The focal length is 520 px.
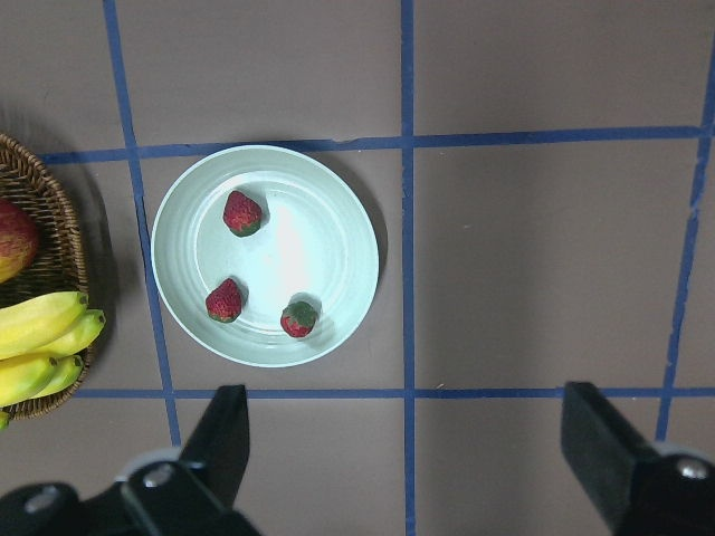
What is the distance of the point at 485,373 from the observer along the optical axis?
1.611ft

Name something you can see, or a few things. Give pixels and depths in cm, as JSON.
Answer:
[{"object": "plate", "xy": [317, 240], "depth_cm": 46.0}]

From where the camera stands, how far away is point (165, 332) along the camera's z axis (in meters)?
0.502

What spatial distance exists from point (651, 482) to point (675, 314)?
42.6cm

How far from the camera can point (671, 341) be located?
470 mm

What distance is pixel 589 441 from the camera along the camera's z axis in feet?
0.414

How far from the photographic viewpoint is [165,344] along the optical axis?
1.661 feet

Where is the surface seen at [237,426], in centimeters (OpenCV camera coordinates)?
(-3.2, 4.0, 13.1)

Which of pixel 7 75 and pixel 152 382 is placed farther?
pixel 152 382

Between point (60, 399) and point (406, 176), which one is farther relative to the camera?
point (60, 399)

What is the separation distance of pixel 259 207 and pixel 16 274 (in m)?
0.220

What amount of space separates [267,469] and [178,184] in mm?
303

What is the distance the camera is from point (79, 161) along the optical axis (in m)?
0.459

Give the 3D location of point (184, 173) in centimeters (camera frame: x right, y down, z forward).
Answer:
(-14.9, -7.6, 42.9)

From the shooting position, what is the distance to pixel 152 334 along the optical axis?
50.4 cm

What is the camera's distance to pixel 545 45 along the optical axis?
1.331 feet

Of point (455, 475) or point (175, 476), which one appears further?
point (455, 475)

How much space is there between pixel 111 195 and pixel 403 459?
1.229 feet
